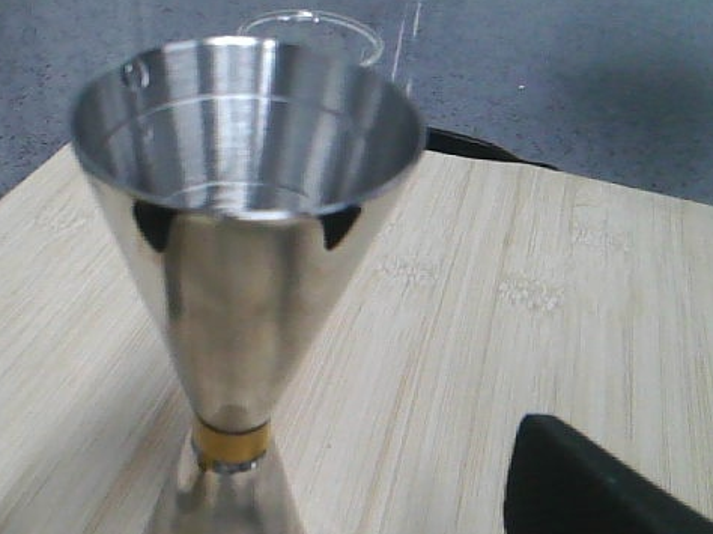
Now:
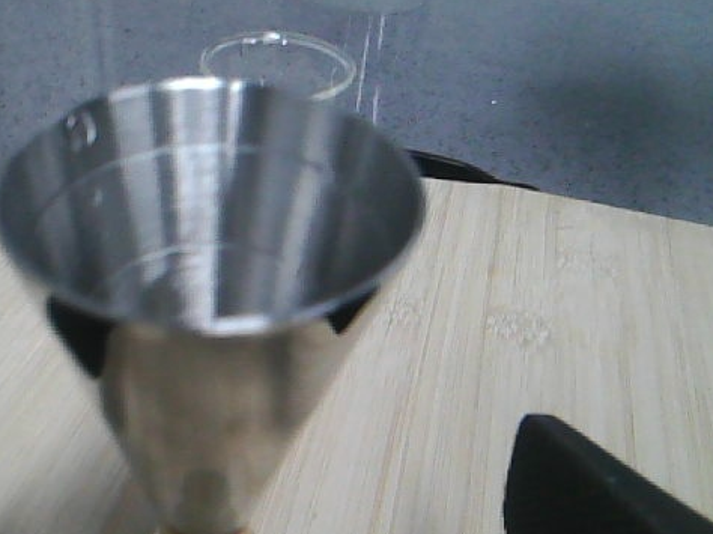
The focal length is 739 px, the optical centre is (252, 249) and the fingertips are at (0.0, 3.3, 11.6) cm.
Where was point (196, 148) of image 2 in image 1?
[233, 96]
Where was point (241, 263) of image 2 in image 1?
[269, 199]
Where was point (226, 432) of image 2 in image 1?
[255, 315]
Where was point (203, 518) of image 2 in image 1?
[232, 407]
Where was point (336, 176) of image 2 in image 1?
[349, 120]
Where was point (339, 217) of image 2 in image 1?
[349, 154]
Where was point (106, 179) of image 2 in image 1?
[157, 119]
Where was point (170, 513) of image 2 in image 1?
[206, 402]
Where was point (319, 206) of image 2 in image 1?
[334, 147]
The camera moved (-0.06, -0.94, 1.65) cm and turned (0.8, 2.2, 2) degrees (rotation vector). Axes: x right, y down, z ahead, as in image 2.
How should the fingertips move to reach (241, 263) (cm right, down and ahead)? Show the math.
Match in image 1: (269, 199)
Lens distortion: small
Without the rotation = (269, 199) rotated by (-0.8, -2.2, -2) degrees = (239, 209)
Shift in y = 209 − 263 = -54 px
Pixels from centre = 209 − 249 = -40 px
Depth = (focal length × move down − pixels from centre × move ahead) ÷ shift = (739 × (-0.94) − (-40) × 1.65) ÷ (-54) = (-694.66 − (-66)) ÷ (-54) = -628.66 ÷ (-54) = 11.6 cm
Right of the camera = (x − centre x) × depth ÷ focal length = (241 − 252) × 11.6 ÷ 739 = -0.2 cm
Down from the camera = (y − centre y) × depth ÷ focal length = (263 − 249) × 11.6 ÷ 739 = 0.2 cm
From the fingertips = (right, down, depth) − fingertips = (-0.2, 0.2, 11.6) − (0.0, 3.3, 11.6) = (-0.2, -3.1, 0.0) cm
Would closing now pinch that exact spot? no
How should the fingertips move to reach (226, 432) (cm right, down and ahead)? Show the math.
Match in image 1: (255, 315)
Lens distortion: small
Without the rotation = (255, 315) rotated by (-0.8, -2.2, -2) degrees = (229, 326)
Shift in y = 326 − 432 = -106 px
Pixels from centre = 326 − 249 = 77 px
Depth = (focal length × move down − pixels from centre × move ahead) ÷ shift = (739 × (-0.94) − 77 × 1.65) ÷ (-106) = (-694.66 − 127.05) ÷ (-106) = -821.71 ÷ (-106) = 7.8 cm
Right of the camera = (x − centre x) × depth ÷ focal length = (226 − 252) × 7.8 ÷ 739 = -0.3 cm
Down from the camera = (y − centre y) × depth ÷ focal length = (432 − 249) × 7.8 ÷ 739 = 1.9 cm
From the fingertips = (right, down, depth) − fingertips = (-0.3, 1.9, 7.8) − (0.0, 3.3, 11.6) = (-0.3, -1.4, -3.8) cm
Would closing now pinch that exact spot? no
